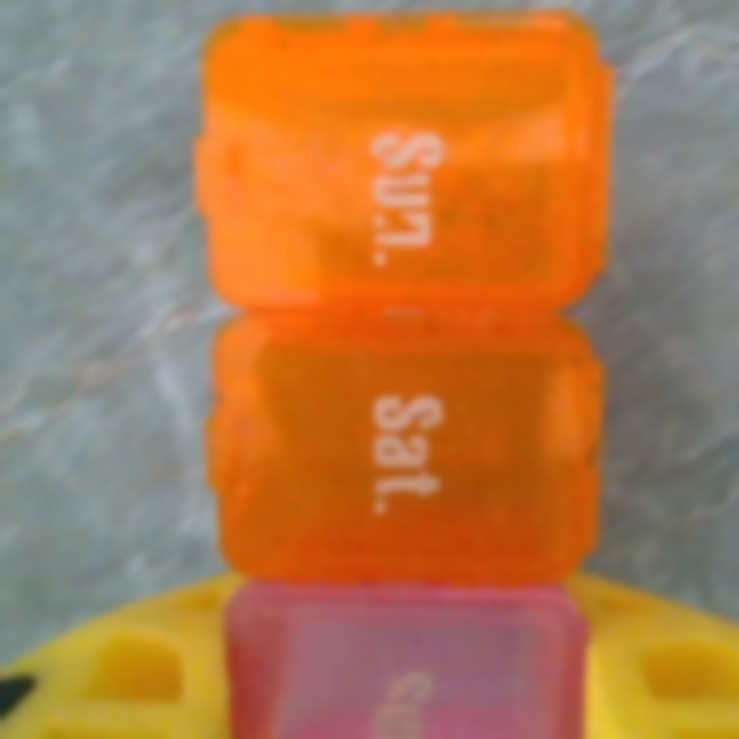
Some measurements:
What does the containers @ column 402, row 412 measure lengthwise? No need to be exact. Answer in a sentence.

It comes to about 4 centimetres.

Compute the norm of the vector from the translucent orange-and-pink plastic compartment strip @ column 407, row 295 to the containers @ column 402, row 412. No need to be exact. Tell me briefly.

Close to 1 centimetre.

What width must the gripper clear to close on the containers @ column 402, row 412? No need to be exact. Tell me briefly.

About 3 centimetres, judging by the image.

